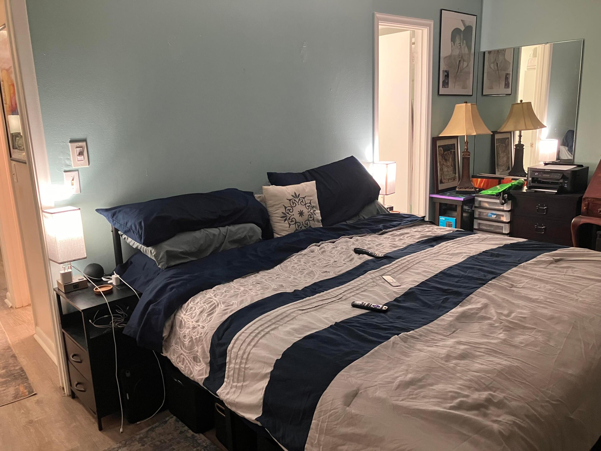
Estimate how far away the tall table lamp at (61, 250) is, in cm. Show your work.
Edge pixels: (60, 207), (70, 281)
True size ≈ 36.6 cm
Size in the image = √((70 - 60)² + (281 - 207)²) = 75 px
Focal length ≈ 490 px
Distance = focal length · true size / size in the image = 490 · 36.6 / 75 = 239.1 cm
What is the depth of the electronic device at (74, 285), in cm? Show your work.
Edge pixels: (57, 286), (87, 283)
True size ≈ 14.9 cm
Size in the image = √((87 - 57)² + (286 - 283)²) = 30 px
Distance = focal length · true size / size in the image = 490 · 14.9 / 30 = 243.4 cm
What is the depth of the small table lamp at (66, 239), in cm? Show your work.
Edge pixels: (57, 207), (64, 266)
True size ≈ 28.8 cm
Size in the image = √((64 - 57)² + (266 - 207)²) = 59 px
Distance = focal length · true size / size in the image = 490 · 28.8 / 59 = 239.2 cm
